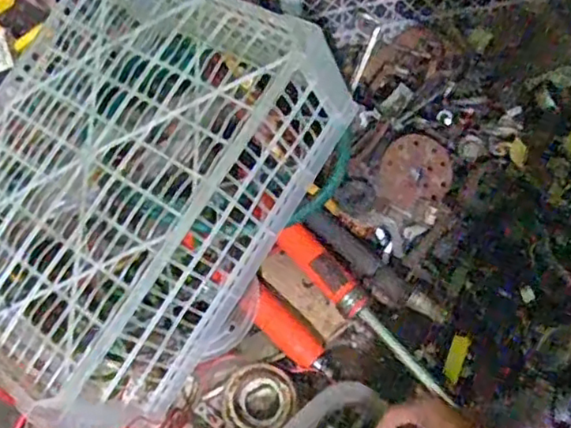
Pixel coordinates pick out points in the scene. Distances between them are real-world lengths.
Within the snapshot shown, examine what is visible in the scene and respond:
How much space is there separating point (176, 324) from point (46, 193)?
0.181 metres

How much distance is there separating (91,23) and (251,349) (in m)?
0.406

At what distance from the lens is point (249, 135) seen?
1.883 ft

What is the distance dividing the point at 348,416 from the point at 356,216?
22.8 cm

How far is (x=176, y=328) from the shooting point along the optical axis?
620mm

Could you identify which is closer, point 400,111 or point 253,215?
point 253,215

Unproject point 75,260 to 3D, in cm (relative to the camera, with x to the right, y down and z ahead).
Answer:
(-19.2, 4.3, 58.9)

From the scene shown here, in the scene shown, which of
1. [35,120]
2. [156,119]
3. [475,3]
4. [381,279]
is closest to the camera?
[156,119]

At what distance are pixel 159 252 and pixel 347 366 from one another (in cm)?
28.4

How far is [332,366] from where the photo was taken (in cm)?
72.5

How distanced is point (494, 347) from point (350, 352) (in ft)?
0.533

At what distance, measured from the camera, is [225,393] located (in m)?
0.697

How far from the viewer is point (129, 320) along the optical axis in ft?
1.830

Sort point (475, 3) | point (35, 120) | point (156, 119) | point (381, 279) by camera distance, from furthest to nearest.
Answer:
point (475, 3), point (381, 279), point (35, 120), point (156, 119)

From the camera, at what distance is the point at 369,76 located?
93.3 cm

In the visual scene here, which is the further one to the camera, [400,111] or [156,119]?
[400,111]

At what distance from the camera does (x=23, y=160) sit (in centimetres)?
65.7

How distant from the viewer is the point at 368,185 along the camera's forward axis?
74.8 cm

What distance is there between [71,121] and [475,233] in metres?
0.459

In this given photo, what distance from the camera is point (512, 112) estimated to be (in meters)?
0.788

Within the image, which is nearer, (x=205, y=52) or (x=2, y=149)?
(x=205, y=52)

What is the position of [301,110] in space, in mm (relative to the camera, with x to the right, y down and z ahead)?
(15, -101, 613)

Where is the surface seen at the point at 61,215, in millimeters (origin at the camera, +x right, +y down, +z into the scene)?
(-212, 2, 611)
